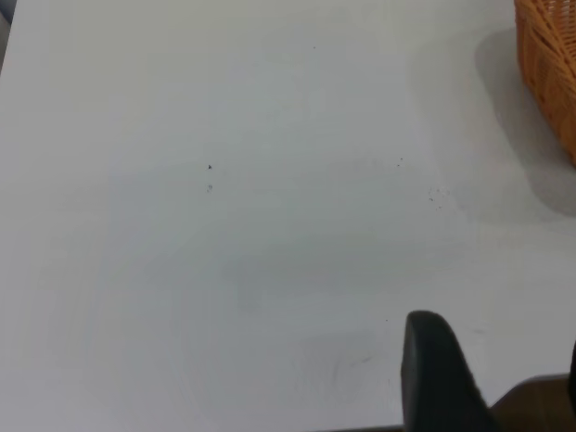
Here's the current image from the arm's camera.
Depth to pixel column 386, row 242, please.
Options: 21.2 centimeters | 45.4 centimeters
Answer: 45.4 centimeters
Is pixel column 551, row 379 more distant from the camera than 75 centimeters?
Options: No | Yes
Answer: No
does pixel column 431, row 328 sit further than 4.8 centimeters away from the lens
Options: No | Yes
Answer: Yes
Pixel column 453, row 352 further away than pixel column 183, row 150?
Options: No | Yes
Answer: No
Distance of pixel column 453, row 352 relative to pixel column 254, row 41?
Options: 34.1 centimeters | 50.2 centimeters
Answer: 50.2 centimeters
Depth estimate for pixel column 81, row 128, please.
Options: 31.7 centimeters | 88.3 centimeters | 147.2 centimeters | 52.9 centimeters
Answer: 52.9 centimeters
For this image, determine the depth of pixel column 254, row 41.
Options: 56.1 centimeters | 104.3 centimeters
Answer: 56.1 centimeters
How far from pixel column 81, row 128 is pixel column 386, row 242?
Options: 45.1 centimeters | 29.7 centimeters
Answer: 29.7 centimeters
